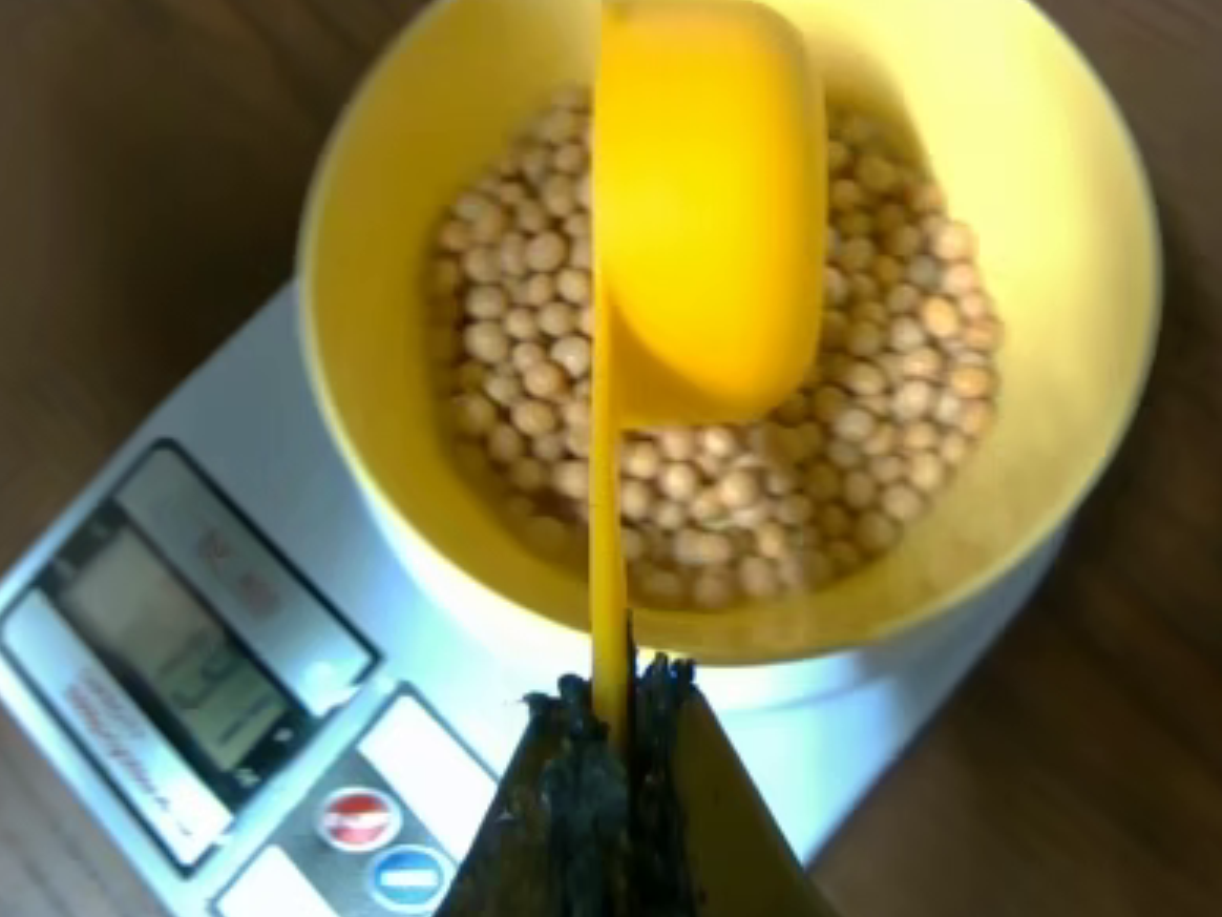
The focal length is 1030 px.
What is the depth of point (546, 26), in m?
0.17
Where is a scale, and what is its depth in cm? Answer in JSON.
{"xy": [269, 713], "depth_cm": 19.3}
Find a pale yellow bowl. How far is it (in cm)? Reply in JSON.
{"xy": [940, 55], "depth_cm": 16.1}
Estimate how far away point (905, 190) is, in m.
0.17
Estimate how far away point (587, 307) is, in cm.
17.6
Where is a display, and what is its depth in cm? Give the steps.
Location: (130, 603)
Edges: (142, 681), (209, 619)
Span in the image = √((209 - 142)² + (681 - 619)²) = 91 px
Actual span ≈ 1.8 cm
Distance from the camera = focal length × actual span / span in the image = 1030 × 1.8 / 91 = 20.4 cm
